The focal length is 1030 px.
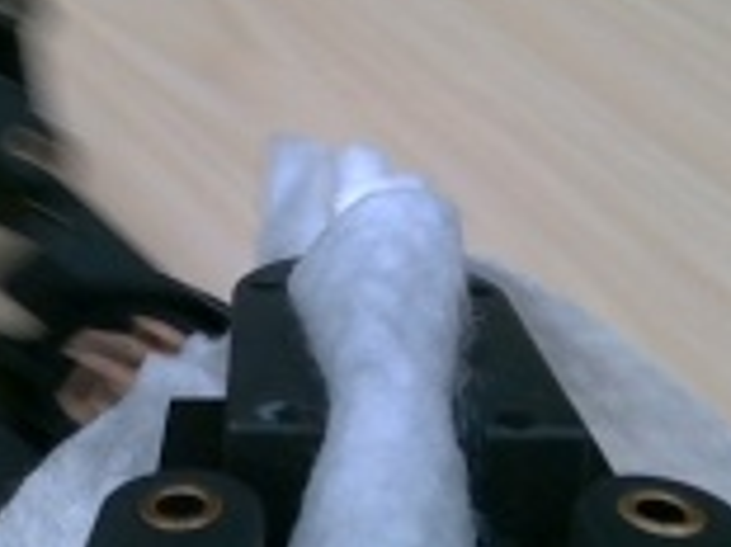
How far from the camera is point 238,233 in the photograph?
0.224 meters

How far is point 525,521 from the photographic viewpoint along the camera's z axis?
0.255 ft

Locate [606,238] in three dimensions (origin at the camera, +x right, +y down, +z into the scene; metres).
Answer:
(0.053, -0.008, 0.237)

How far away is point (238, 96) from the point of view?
0.836ft

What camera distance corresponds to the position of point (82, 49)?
0.853ft

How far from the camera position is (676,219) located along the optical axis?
0.244 m

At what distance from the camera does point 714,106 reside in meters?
0.275

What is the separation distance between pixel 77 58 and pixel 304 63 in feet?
0.192

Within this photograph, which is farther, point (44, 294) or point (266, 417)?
point (44, 294)

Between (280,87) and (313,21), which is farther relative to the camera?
(313,21)

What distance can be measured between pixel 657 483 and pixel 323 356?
0.027 m

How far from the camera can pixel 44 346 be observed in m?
0.122

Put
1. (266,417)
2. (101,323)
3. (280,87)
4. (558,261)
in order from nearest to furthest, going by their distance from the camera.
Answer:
(266,417) → (101,323) → (558,261) → (280,87)

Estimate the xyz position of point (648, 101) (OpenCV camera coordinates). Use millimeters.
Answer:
(72, -45, 273)

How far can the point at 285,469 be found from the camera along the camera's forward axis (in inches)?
2.96

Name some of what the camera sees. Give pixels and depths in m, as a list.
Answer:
- bunched white wipe (379, 412): 0.079 m
